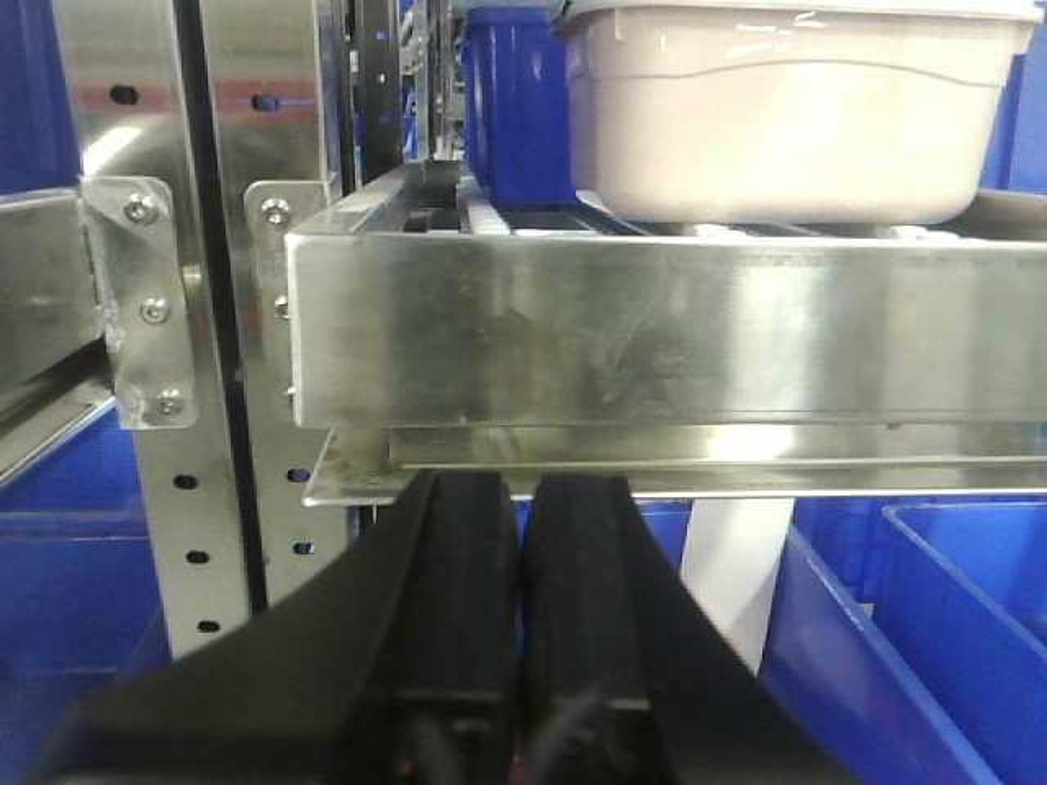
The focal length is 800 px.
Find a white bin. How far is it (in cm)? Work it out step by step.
Pixel: (772, 110)
Edges: (571, 112), (995, 112)
Size in the image = 995 − 571 = 424 px
Physical size ≈ 27.3 cm
Distance from the camera = focal length × physical size ÷ size in the image = 800 × 27.3 ÷ 424 = 51.5 cm
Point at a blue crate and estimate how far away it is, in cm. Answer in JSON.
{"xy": [514, 64], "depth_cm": 70.8}
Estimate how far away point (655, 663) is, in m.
0.07
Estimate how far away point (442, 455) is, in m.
0.31
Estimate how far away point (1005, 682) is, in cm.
75.2
